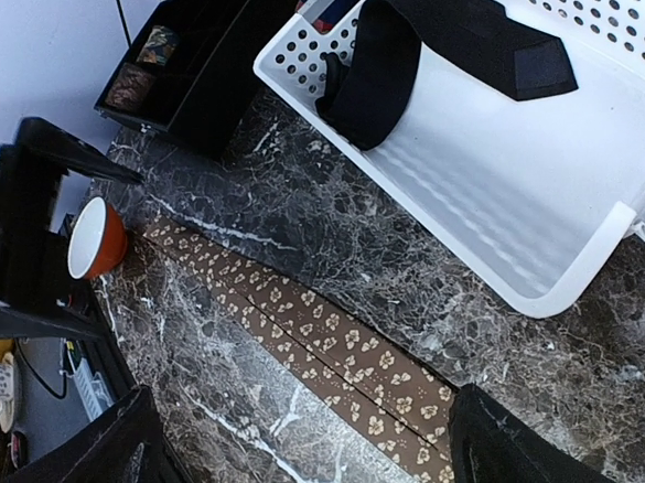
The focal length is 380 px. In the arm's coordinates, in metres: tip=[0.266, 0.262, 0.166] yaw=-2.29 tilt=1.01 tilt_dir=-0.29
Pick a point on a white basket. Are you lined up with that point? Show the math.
White basket: pixel (530, 188)
Going straight down, the gripper lands at: (441, 388)
Gap right in the image ≈ 0.078 m
Gap up in the image ≈ 0.117 m
Image right, in the arm's axes = (cos(yaw), sin(yaw)) = (cos(-2.29), sin(-2.29)) = (-0.659, -0.752)
Image up, in the arm's axes = (-sin(yaw), cos(yaw)) = (0.752, -0.659)
Move = gap right * image right + gap up * image up = 0.078 * (-0.659, -0.752) + 0.117 * (0.752, -0.659) = (0.037, -0.136) m
Target = tip + move = (0.266, 0.262) + (0.037, -0.136) = (0.303, 0.126) m
Length of the move = sqrt(0.037^2 + (-0.136)^2) = 0.141 m
Lined up (within 0.02 m)? 0.141 >= 0.02, so no
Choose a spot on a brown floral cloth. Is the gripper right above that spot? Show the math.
Brown floral cloth: pixel (378, 389)
Going straight down, the gripper lands at: (441, 388)
Gap right in the image ≈ -0.042 m
Gap up in the image ≈ 0.002 m
Image right, in the arm's axes = (cos(yaw), sin(yaw)) = (cos(-2.29), sin(-2.29)) = (-0.659, -0.752)
Image up, in the arm's axes = (-sin(yaw), cos(yaw)) = (0.752, -0.659)
Move = gap right * image right + gap up * image up = -0.042 * (-0.659, -0.752) + 0.002 * (0.752, -0.659) = (0.029, 0.030) m
Target = tip + move = (0.266, 0.262) + (0.029, 0.030) = (0.295, 0.292) m
Length of the move = sqrt(0.029^2 + 0.030^2) = 0.042 m
Lined up (within 0.02 m)? 0.042 >= 0.02, so no
